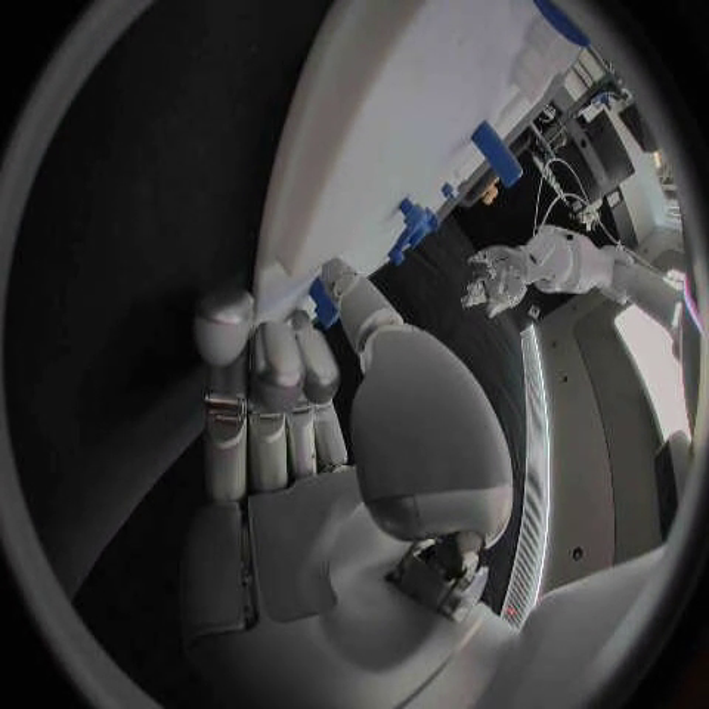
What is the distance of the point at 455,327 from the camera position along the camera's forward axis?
123.9 centimetres

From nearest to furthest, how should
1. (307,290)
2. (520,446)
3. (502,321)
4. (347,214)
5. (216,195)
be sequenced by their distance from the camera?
(216,195), (347,214), (307,290), (520,446), (502,321)

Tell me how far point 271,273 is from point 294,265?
23 millimetres

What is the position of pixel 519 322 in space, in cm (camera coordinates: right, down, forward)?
(240.2, -35.6, 219.7)

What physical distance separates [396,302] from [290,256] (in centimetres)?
99.2

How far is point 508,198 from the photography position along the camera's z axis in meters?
1.743

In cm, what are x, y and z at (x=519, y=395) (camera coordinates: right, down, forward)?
(169.7, 32.6, 154.6)

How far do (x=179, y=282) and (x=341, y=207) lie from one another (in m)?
0.063

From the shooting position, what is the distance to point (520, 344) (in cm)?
196.4

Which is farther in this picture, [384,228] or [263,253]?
[384,228]

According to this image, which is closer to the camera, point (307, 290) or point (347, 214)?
point (347, 214)

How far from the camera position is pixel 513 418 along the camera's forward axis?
4.451 feet

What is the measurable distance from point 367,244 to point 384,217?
1.17 inches

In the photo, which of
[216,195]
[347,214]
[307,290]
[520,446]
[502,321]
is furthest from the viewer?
[502,321]

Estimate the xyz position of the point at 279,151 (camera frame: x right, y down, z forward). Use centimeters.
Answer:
(-2.1, -5.0, 4.7)

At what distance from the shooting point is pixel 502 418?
4.125 feet

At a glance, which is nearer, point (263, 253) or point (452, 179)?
point (263, 253)

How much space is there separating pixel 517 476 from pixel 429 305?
4.571ft

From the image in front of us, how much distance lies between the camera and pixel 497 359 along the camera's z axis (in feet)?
4.763

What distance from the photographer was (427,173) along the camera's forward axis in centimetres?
10.2

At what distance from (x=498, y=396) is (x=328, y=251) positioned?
1.726 metres

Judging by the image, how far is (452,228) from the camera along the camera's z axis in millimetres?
1884

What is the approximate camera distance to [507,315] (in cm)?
195.8
